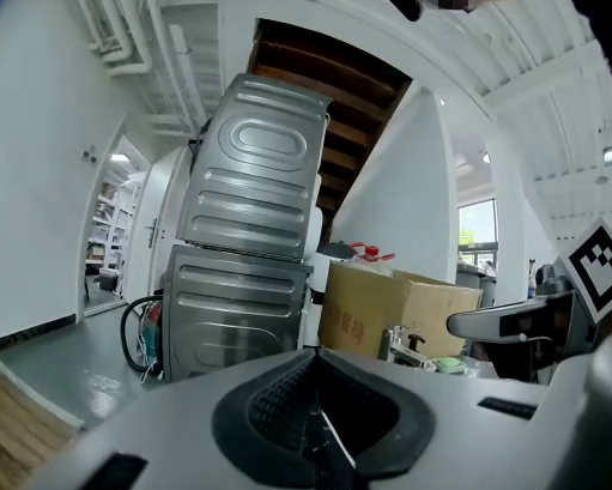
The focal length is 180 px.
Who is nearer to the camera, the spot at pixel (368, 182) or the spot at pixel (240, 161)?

spot at pixel (240, 161)

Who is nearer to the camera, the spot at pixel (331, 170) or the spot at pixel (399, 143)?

spot at pixel (399, 143)

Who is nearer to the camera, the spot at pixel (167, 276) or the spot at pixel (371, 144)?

spot at pixel (167, 276)

